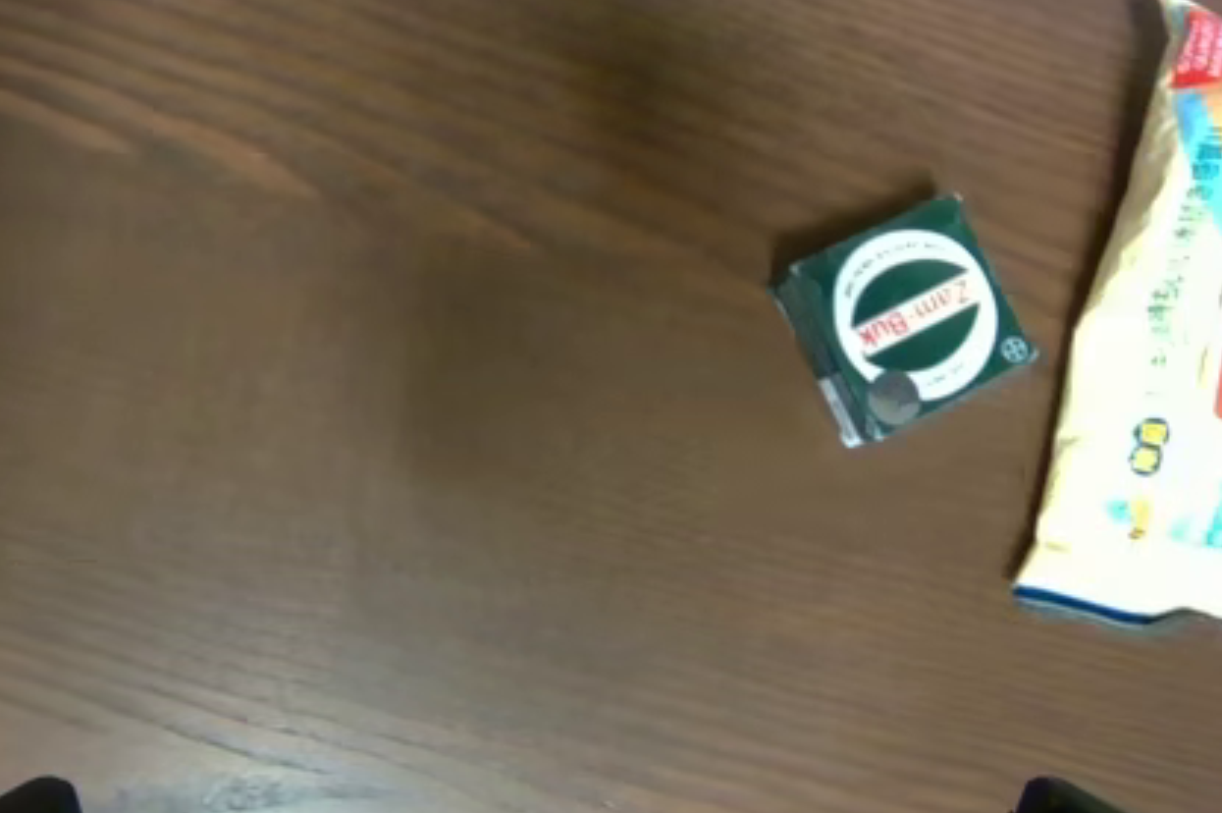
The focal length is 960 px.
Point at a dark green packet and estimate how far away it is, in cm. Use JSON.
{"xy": [893, 304], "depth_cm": 30.3}
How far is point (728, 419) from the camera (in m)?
0.32
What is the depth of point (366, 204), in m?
0.31
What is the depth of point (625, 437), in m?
0.32
